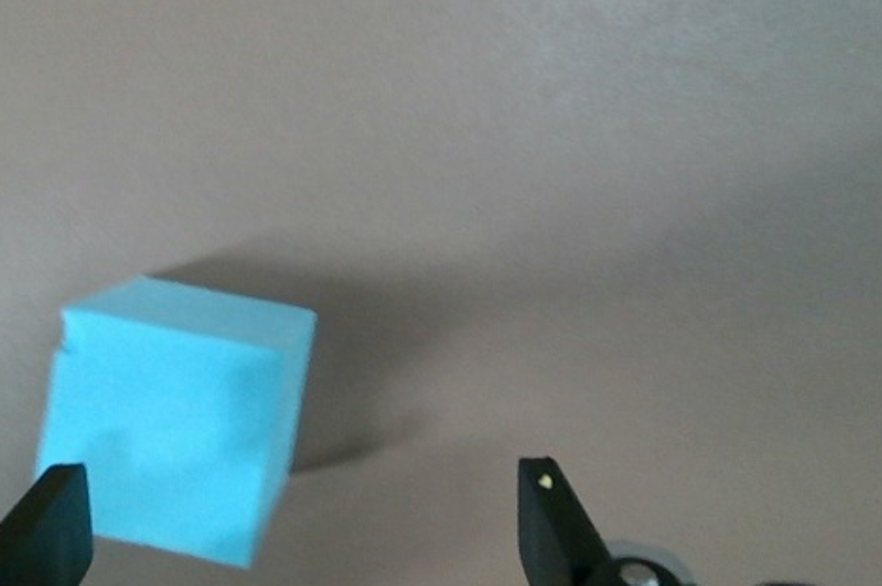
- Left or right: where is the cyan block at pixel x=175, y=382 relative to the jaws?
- Left
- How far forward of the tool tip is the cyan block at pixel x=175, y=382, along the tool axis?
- 2.6 cm
